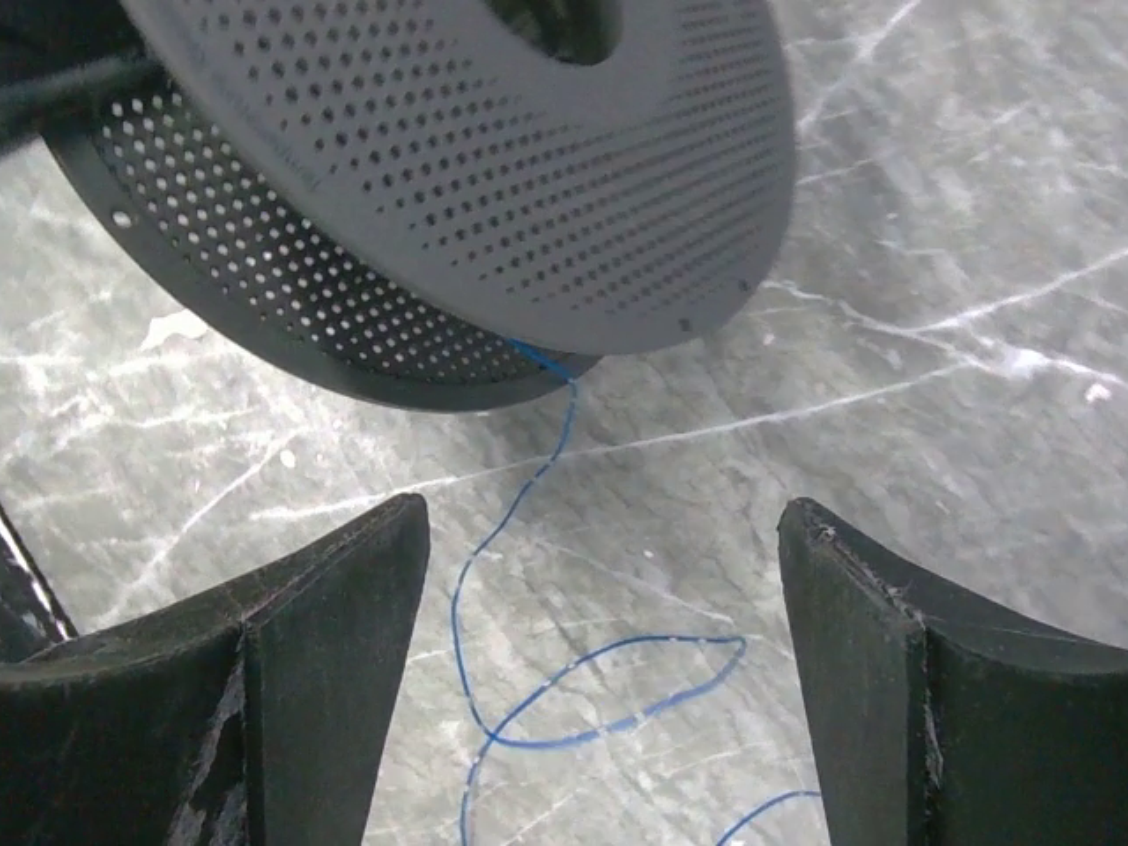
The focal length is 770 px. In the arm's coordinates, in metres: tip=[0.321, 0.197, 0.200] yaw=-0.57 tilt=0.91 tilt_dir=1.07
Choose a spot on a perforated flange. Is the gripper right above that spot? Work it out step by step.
Perforated flange: pixel (191, 210)
Where the gripper would land: (661, 477)
Error right in the picture ≈ -0.099 m
Error up in the picture ≈ 0.067 m
Picture right, in the arm's axes = (cos(yaw), sin(yaw)) = (cos(-0.57), sin(-0.57)) = (0.842, -0.540)
Picture up, in the arm's axes = (-sin(yaw), cos(yaw)) = (0.540, 0.842)
Move = error right · picture right + error up · picture up = -0.099 · (0.842, -0.540) + 0.067 · (0.540, 0.842) = (-0.047, 0.110) m
New position = tip + move = (0.321, 0.197) + (-0.047, 0.110) = (0.274, 0.307) m
Length of the move = √((-0.047)² + 0.110²) = 0.120 m
Lined up (within 0.02 m)? 0.120 ≥ 0.02, so no
